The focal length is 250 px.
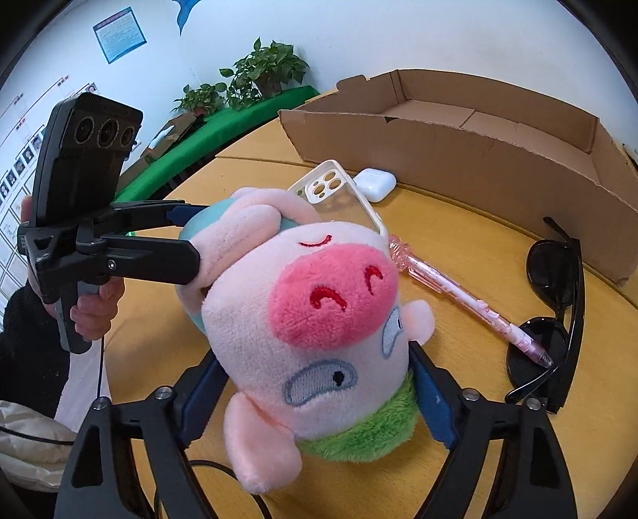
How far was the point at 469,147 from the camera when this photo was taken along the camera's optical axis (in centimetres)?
14.3

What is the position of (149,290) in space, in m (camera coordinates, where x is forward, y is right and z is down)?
(0.266, -0.217, 0.019)

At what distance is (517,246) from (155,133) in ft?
7.998

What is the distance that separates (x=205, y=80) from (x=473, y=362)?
2430 millimetres

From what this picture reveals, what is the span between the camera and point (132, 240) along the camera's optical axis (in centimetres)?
8.5

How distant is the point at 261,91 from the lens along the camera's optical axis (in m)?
1.014

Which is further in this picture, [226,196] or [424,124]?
[226,196]

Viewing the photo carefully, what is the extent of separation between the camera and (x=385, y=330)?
8.3cm

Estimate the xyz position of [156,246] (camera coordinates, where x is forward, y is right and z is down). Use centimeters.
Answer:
(8.7, -6.7, -1.2)

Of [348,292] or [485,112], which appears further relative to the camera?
[485,112]

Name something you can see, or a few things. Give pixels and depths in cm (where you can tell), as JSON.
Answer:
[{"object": "white earbud case", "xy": [374, 183], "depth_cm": 22.6}, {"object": "empty cardboard box", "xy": [458, 131], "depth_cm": 13.9}, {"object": "pink pig plush", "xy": [319, 319], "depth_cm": 6.8}, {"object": "clear phone case", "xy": [339, 196]}, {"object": "pink pen", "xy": [458, 296], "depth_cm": 13.9}]

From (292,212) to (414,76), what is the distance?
502mm

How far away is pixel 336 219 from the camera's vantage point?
237 mm

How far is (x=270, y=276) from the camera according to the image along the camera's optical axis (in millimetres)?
76

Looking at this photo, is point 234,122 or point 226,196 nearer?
point 226,196

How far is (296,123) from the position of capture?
26.2 cm

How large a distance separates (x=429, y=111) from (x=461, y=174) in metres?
0.297

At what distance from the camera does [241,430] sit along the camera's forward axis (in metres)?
0.069
